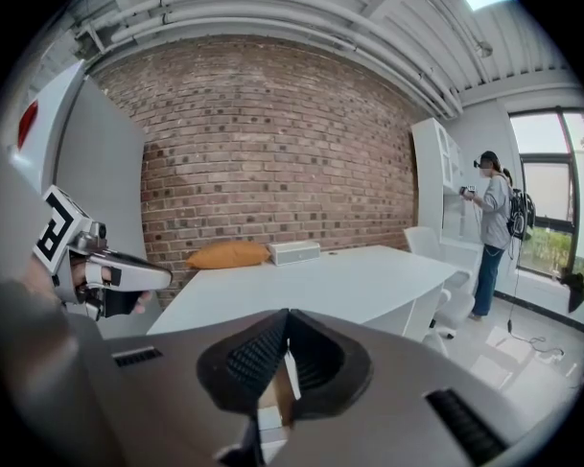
* **z offset the point at (379,226) from the point at (193,222) (centimetres):** 38.0
* **the point at (402,293) depth (from camera) (centimetres):** 37.1
* **which farther the point at (286,261) vs the point at (344,129):** point at (344,129)
* **distance camera to the point at (372,213) (centimetres):** 102.7
* **the point at (248,156) distance from lens (centimetres):** 73.0
